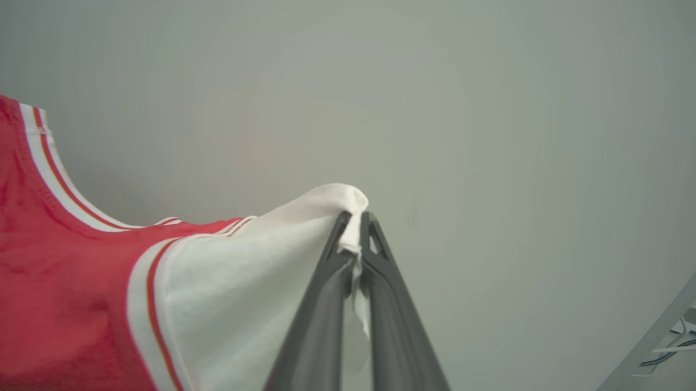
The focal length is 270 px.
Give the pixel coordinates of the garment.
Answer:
[64, 294]

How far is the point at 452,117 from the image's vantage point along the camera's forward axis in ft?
0.97

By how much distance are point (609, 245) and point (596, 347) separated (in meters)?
0.14

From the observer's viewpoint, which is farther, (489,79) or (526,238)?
(526,238)

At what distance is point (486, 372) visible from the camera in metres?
0.35

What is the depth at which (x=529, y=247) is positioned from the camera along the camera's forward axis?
31.9 centimetres

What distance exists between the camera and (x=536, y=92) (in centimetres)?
28.3

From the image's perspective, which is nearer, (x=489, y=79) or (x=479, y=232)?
(x=489, y=79)

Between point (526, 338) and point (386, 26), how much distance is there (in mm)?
407

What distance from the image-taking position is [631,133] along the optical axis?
28.3cm

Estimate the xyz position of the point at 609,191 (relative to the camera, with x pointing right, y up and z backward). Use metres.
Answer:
(0.304, 0.003, -0.299)

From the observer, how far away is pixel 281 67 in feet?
0.98

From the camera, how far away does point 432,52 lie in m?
0.28

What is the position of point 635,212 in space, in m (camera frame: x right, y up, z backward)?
(0.341, -0.021, -0.302)

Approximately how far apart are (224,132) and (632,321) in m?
0.58

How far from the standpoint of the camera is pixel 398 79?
0.29 meters
